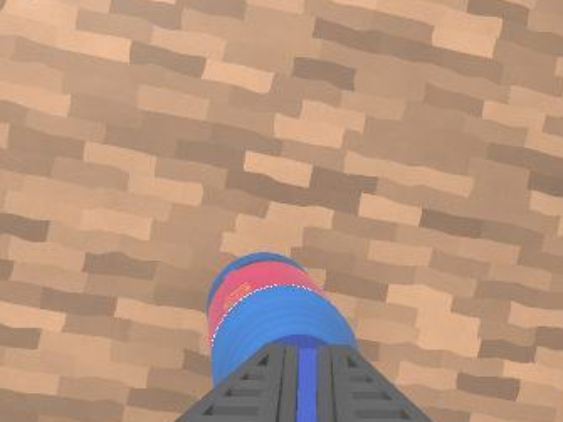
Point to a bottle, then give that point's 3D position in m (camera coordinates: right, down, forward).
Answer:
[274, 313], at (-0.002, 0.029, 0.205)

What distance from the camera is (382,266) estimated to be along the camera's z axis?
0.957ft

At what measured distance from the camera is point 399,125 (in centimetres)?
28.6

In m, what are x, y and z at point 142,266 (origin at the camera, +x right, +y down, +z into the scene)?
(-0.054, 0.021, 0.279)

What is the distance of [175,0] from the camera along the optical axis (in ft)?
0.886

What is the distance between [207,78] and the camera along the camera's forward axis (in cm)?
27.5

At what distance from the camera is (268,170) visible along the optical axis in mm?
282

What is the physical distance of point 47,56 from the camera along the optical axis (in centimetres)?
26.7

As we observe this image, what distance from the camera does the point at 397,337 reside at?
0.296 m

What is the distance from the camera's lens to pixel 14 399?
0.279m
